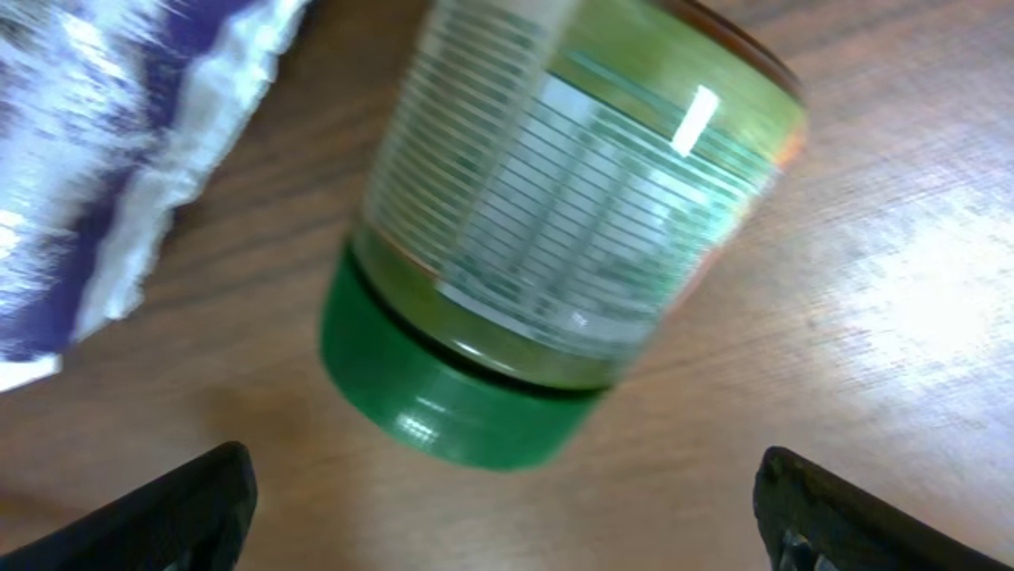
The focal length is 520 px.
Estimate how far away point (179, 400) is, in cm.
18.2
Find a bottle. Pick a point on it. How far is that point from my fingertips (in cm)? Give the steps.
Where the fingertips would meet: at (501, 473), depth ≈ 9.5 cm
Bottle: at (596, 129), depth ≈ 6.9 cm
Ahead = object depth - fingertip depth = 6.9 - 9.5 = -2.6 cm
Right of the fingertips ≈ 1.3 cm
Down from the fingertips ≈ -5.6 cm
Distance = sqrt(ahead^2 + right^2 + down^2) = sqrt((-2.6)^2 + 1.3^2 + (-5.6)^2) = 6.3 cm
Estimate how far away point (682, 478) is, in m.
0.176
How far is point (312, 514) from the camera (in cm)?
20.0
